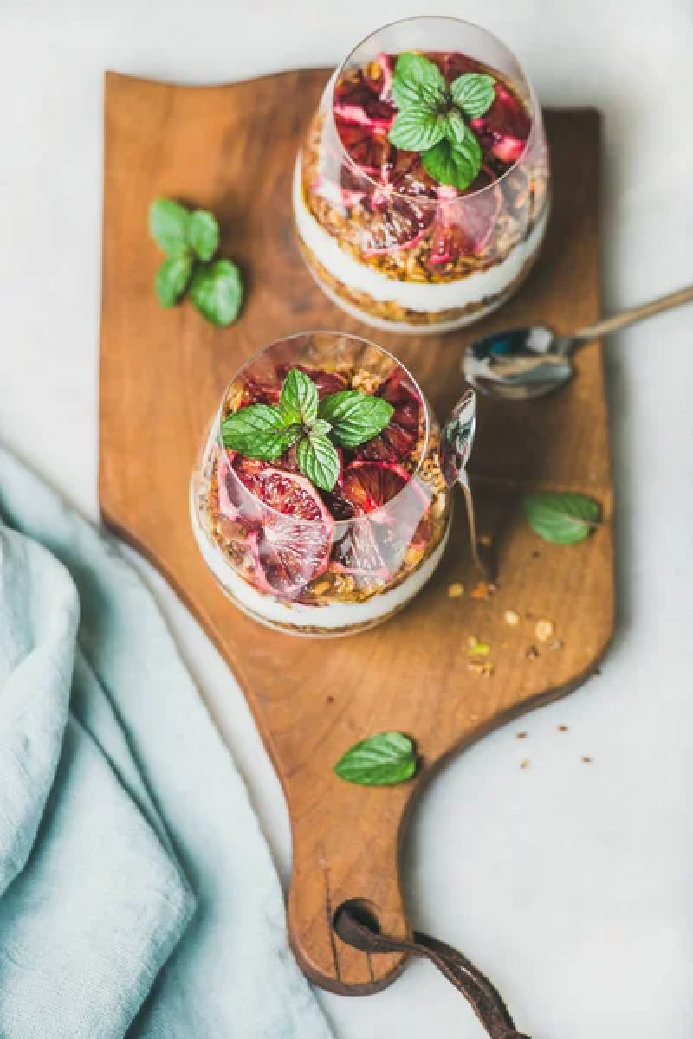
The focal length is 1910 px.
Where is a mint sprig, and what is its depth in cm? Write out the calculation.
Location: (307, 426)
Edges: (222, 433), (390, 418)
Apparent span = √((390 − 222)² + (433 − 418)²) = 169 px
Actual span ≈ 5.7 cm
Distance = focal length × actual span / apparent span = 1910 × 5.7 / 169 = 64.4 cm
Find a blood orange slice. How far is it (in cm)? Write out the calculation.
Location: (286, 527)
Edges: (265, 463), (302, 589)
Apparent span = √((302 − 265)² + (589 − 463)²) = 131 px
Actual span ≈ 4.5 cm
Distance = focal length × actual span / apparent span = 1910 × 4.5 / 131 = 65.6 cm
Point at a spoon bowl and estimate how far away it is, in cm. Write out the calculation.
Location: (518, 364)
Edges: (463, 367), (570, 361)
Apparent span = √((570 − 463)² + (367 − 361)²) = 107 px
Actual span ≈ 4.2 cm
Distance = focal length × actual span / apparent span = 1910 × 4.2 / 107 = 75.0 cm
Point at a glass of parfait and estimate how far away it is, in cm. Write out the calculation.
Location: (421, 177)
Edges: (404, 329), (446, 18)
Apparent span = √((446 − 404)² + (329 − 18)²) = 314 px
Actual span ≈ 11.5 cm
Distance = focal length × actual span / apparent span = 1910 × 11.5 / 314 = 70.0 cm
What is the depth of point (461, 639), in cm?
72.5
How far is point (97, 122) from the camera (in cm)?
79.6
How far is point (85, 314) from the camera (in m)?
0.779
